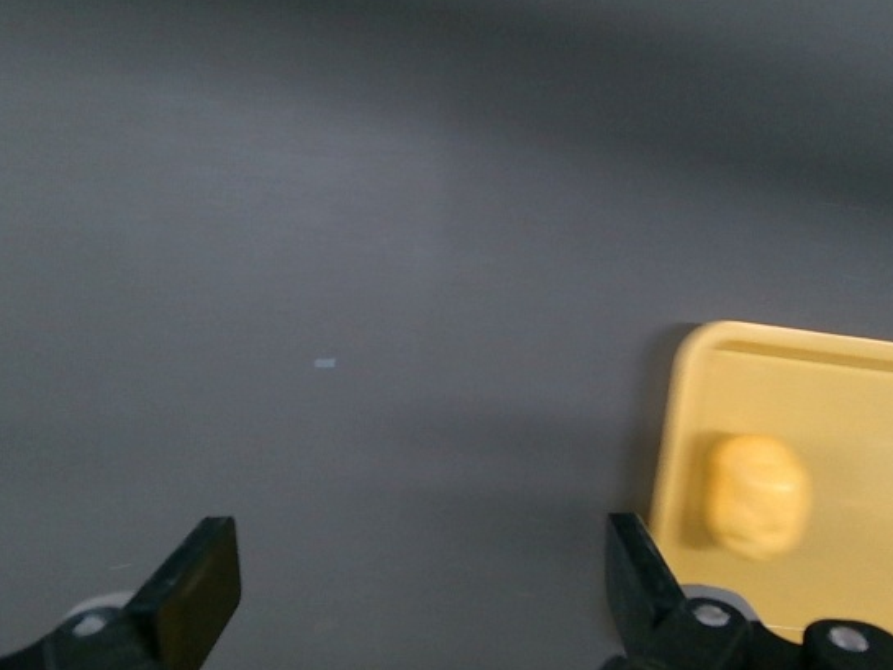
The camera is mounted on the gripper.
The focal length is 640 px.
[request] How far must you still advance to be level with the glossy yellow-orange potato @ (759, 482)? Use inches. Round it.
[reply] 11 in
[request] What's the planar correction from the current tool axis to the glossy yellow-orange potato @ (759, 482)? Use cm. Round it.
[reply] Right by 22 cm; down by 8 cm
